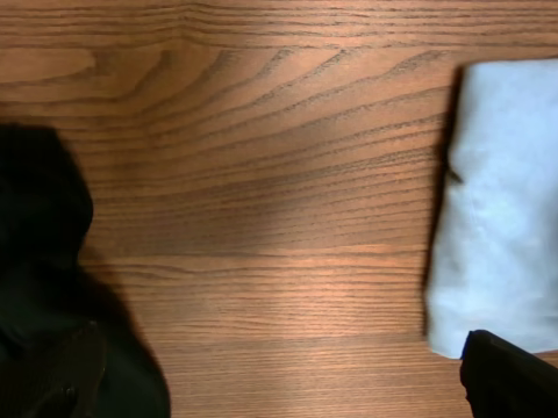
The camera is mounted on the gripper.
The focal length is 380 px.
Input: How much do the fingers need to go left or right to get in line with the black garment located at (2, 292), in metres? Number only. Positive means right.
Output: -0.150
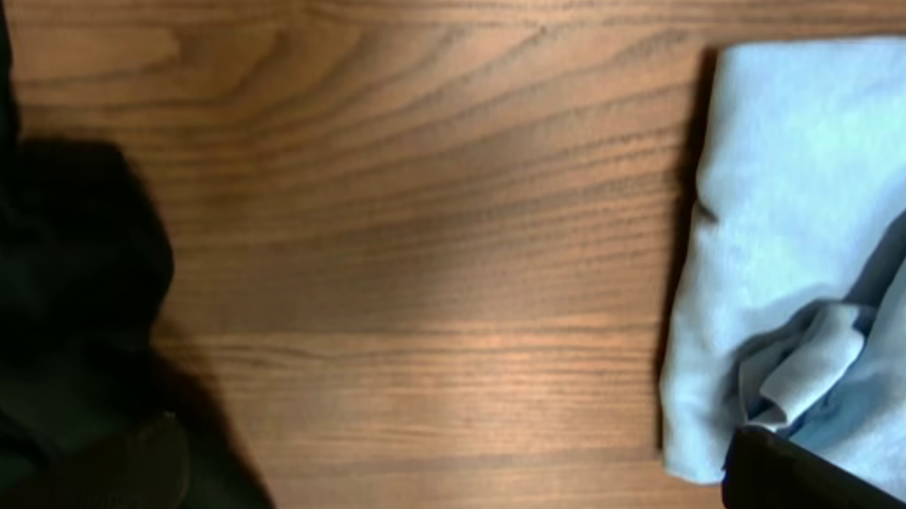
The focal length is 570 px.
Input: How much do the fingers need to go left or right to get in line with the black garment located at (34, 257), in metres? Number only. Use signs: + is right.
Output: -0.147
